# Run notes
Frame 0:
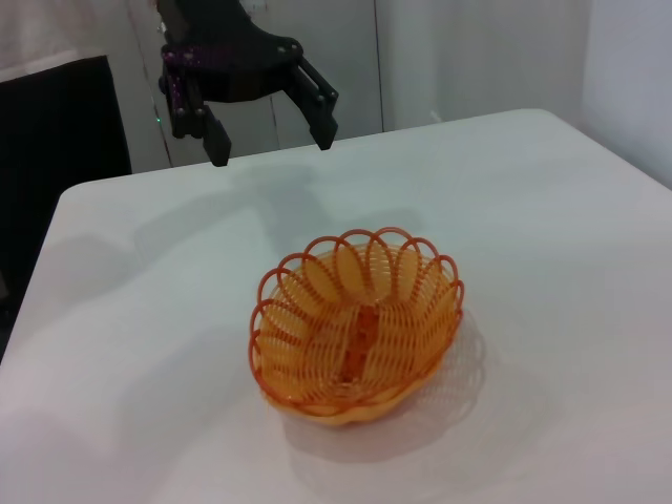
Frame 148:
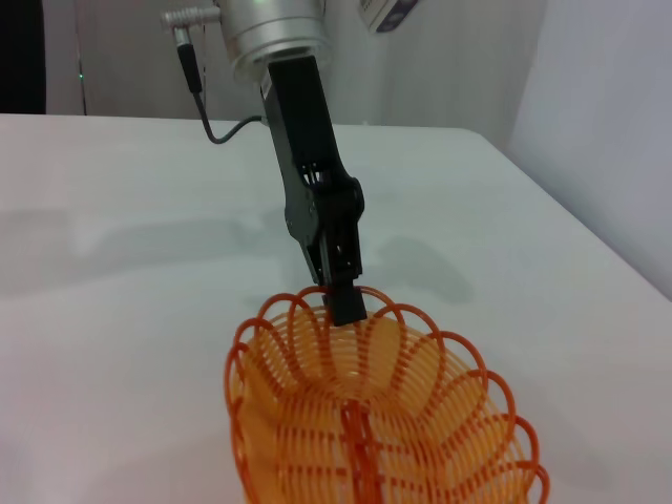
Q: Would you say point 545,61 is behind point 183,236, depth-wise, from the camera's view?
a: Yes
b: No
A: a
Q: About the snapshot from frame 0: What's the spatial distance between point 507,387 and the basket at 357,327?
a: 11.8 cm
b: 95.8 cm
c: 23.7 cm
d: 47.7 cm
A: a
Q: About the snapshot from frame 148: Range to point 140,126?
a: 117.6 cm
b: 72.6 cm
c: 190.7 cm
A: b
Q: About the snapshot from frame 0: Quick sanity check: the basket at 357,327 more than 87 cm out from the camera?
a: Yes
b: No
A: b
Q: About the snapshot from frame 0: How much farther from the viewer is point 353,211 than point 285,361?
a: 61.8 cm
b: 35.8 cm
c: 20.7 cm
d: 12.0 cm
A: c
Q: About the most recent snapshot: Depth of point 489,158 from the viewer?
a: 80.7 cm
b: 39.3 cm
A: a
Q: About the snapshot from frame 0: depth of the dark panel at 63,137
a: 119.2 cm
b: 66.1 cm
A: a
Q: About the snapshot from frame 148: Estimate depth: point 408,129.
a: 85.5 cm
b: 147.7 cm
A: a
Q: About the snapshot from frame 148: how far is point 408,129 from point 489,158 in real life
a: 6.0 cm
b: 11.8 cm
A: b
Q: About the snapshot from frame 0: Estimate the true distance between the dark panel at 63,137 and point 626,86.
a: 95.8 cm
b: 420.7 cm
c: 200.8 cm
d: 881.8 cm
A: a
